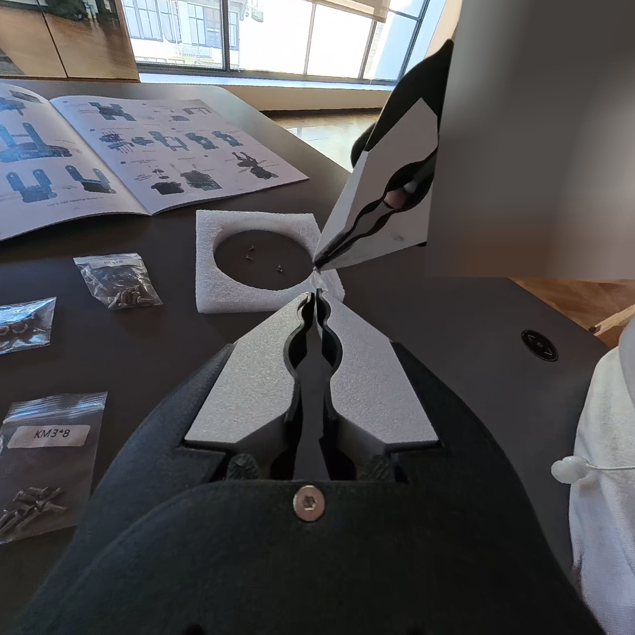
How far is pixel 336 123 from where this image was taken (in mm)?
3898

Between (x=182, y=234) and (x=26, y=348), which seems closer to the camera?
(x=26, y=348)

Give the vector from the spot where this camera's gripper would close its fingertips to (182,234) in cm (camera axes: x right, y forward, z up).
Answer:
(-12.5, 9.5, 6.3)

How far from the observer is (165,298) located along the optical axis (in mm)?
201

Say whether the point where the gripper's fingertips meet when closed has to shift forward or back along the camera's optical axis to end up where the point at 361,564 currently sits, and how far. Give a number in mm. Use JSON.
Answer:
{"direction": "back", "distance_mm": 110}

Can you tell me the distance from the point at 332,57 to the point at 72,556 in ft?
17.67

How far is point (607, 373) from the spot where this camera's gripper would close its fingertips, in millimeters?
238

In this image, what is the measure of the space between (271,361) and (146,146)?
1.239 ft

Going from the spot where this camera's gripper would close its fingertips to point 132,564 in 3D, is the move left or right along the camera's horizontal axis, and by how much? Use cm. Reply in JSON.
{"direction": "left", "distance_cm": 2.9}

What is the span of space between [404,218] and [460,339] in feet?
0.47

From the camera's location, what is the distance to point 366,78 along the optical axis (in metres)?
4.51

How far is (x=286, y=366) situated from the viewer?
8.6 cm

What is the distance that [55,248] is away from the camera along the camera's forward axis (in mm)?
208

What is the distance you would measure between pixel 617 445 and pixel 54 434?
0.31 m

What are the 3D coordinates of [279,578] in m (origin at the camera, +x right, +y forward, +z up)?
(-0.006, 0.041, -0.041)

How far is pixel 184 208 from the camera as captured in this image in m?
0.27

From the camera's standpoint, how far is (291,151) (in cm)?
41.3

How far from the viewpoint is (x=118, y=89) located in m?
0.42

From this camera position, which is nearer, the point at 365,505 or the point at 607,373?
the point at 365,505

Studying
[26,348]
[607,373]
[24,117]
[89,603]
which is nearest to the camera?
[89,603]

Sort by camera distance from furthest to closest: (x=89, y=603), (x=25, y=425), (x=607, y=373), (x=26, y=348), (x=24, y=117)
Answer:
(x=24, y=117) → (x=607, y=373) → (x=26, y=348) → (x=25, y=425) → (x=89, y=603)

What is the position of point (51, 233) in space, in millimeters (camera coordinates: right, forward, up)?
(-215, 216, 68)

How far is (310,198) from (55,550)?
349 millimetres

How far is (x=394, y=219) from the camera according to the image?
0.15 m

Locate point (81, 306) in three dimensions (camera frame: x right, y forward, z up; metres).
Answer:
(-0.161, 0.182, 0.008)

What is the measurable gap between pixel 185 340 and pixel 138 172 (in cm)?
22.6
